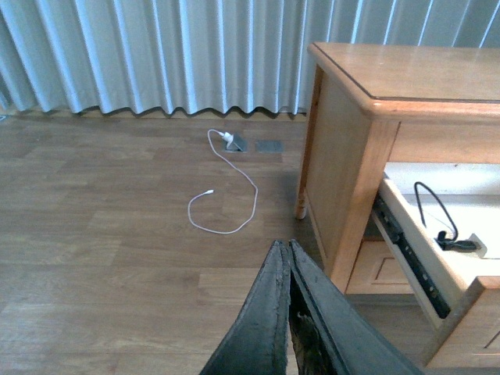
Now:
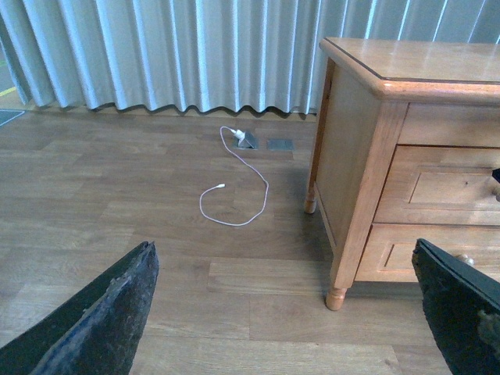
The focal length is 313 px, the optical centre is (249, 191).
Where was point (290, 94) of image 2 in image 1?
[278, 94]
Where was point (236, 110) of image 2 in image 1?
[224, 111]
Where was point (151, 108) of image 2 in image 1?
[137, 111]
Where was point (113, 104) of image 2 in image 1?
[98, 107]
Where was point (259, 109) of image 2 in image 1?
[247, 110]
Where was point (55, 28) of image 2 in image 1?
[34, 30]
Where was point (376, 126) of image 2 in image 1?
[363, 143]
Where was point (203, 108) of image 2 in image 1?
[190, 110]
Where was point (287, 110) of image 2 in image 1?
[276, 110]
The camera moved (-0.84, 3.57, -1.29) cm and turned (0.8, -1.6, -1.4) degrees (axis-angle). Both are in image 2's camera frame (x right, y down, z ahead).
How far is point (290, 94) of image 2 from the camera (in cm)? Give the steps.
Same point in image 1: (278, 94)
Lens distortion: small
Corrected for the turn = (278, 94) rotated by (-0.8, 1.6, 1.4) degrees = (289, 99)
Shift in y = 99 - 94 = 5 px, too small to triangulate
Estimated depth: about 166.3 cm
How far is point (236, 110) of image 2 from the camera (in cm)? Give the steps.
Same point in image 1: (224, 111)
Lens distortion: small
Corrected for the turn = (224, 111) rotated by (-0.8, 1.6, 1.4) degrees = (235, 115)
Shift in y = 115 - 110 = 5 px, too small to triangulate
Estimated depth: about 170.8 cm
